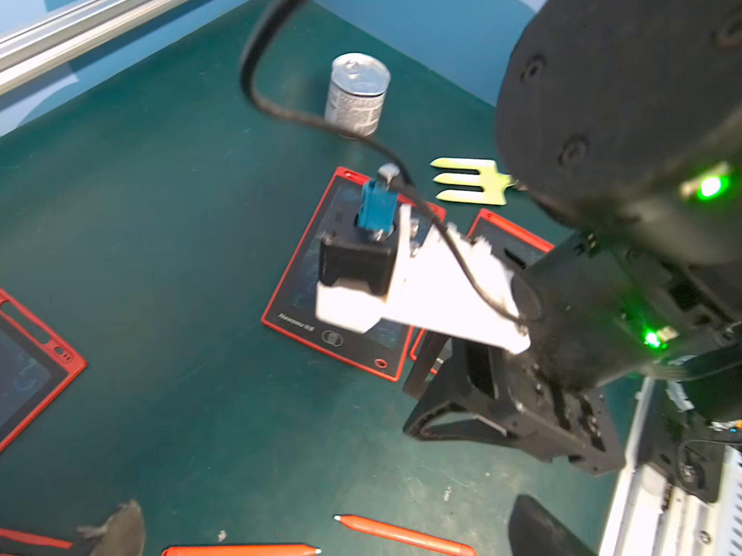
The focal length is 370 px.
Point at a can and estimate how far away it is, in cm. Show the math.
Position in the image: (360, 78)
Edge pixels: (329, 85), (384, 100)
Apparent span = sqrt((384 - 329)^2 + (100 - 85)^2) = 57 px
Real span: about 6.8 cm
Distance from the camera = focal length * real span / apparent span = 370 * 6.8 / 57 = 44.1 cm
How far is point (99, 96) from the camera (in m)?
0.460
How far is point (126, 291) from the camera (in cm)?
35.5
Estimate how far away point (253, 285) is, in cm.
37.5
